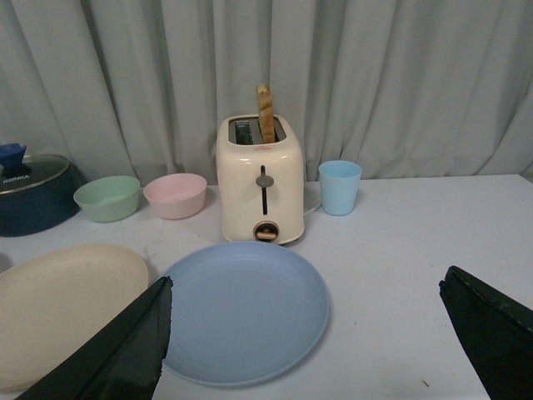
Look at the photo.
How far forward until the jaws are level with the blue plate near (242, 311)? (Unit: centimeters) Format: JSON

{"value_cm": 22.2}

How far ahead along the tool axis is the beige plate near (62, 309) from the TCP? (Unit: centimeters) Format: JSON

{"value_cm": 22.8}

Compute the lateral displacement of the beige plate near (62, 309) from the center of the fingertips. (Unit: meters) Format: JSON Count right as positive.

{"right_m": -0.277}

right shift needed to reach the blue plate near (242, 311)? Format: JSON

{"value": false}

